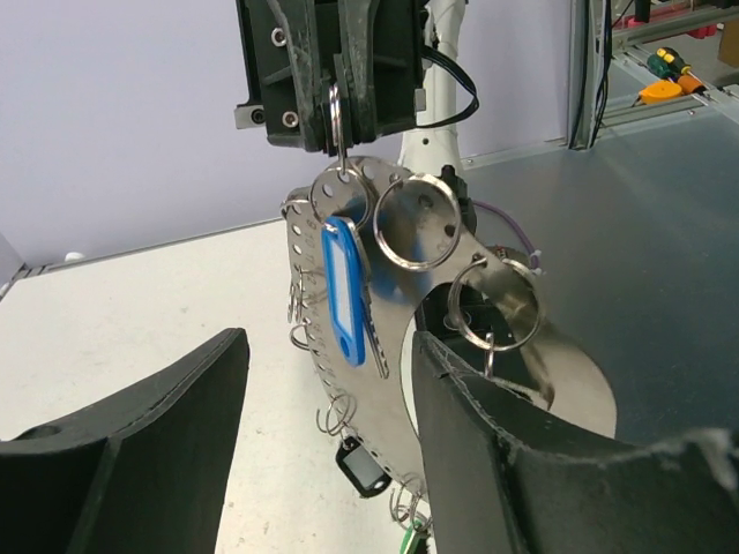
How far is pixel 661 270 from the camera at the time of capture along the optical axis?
0.565 metres

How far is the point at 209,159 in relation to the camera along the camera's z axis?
82.7 centimetres

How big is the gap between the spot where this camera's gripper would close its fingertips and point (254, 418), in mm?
412

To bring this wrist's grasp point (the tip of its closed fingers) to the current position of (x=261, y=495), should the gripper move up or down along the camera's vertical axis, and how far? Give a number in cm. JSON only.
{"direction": "down", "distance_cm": 18.4}

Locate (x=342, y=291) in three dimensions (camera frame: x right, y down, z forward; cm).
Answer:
(-0.8, 0.4, 14.3)

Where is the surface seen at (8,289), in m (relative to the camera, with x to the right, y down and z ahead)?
(-0.663, 0.022, 0.877)

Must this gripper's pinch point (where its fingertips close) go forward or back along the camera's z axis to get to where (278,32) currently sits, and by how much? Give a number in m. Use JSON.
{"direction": "forward", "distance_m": 0.035}

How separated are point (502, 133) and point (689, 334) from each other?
1.450 feet

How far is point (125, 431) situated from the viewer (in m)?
0.072

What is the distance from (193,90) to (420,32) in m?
0.658

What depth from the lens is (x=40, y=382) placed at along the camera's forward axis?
25.33 inches

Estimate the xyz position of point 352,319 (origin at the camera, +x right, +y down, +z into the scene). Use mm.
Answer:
(-5, 12, 144)

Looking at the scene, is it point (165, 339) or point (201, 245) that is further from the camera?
point (201, 245)

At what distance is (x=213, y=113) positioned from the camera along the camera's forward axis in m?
0.789

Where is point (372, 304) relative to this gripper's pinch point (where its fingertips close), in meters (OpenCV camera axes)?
(0.013, -0.011, -0.004)

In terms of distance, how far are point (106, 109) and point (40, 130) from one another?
0.126m

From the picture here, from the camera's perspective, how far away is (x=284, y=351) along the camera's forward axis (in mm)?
591

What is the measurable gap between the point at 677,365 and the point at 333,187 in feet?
1.497

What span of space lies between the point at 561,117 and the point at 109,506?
2.812ft

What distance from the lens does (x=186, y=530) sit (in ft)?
0.301

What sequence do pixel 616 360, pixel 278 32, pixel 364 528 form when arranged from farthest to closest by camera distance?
pixel 616 360 > pixel 364 528 > pixel 278 32

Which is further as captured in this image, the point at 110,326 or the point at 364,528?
the point at 110,326

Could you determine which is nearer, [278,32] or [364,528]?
[278,32]

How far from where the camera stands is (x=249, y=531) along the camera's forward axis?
43.0cm

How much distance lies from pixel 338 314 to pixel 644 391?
409mm

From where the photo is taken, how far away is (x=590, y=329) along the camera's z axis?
0.520 m

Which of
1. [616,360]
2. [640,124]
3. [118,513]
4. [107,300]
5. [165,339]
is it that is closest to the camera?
[118,513]
